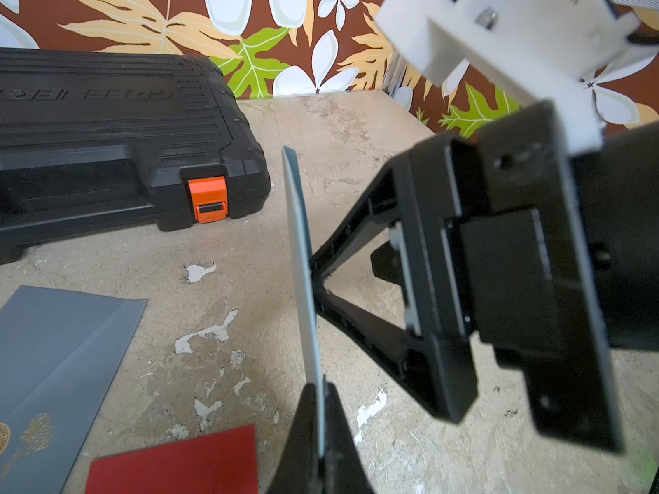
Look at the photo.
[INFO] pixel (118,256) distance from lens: 0.281 m
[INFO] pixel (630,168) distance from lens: 0.065 m
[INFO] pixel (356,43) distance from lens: 0.623 m
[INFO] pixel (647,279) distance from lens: 0.061 m
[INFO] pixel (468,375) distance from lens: 0.074 m
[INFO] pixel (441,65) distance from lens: 0.109 m
